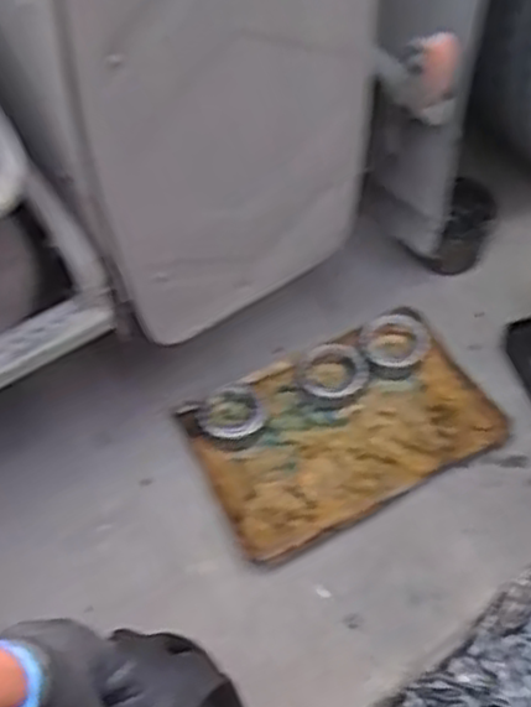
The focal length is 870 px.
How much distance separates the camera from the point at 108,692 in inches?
26.88

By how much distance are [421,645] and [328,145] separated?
2.690ft

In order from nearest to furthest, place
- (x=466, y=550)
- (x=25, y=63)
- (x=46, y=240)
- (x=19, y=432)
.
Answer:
(x=25, y=63) < (x=46, y=240) < (x=466, y=550) < (x=19, y=432)

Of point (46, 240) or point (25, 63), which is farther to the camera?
point (46, 240)

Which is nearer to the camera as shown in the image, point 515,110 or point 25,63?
point 25,63

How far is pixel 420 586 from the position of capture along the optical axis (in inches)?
58.34

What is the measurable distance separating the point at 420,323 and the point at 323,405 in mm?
281

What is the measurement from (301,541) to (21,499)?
1.745ft

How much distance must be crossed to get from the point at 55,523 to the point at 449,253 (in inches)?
38.63

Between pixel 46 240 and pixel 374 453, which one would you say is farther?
pixel 374 453

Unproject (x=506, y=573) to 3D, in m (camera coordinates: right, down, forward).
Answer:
(0.426, 0.388, 1.471)

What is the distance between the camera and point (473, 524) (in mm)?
1535

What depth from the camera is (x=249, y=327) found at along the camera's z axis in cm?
175.2

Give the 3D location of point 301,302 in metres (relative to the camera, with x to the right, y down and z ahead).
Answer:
(0.074, -0.100, 1.772)

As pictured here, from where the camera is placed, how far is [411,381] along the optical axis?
171.7 cm

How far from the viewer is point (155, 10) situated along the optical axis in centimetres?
95.4

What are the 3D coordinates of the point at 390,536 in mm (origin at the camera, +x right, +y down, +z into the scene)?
(227, 333, 1540)

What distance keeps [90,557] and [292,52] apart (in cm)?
93.6

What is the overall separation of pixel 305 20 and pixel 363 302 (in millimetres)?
801

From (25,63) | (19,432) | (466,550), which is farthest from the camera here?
(19,432)

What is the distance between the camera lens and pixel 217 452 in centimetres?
165.6

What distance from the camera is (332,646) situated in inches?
55.94

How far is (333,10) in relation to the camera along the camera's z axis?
108.7 centimetres
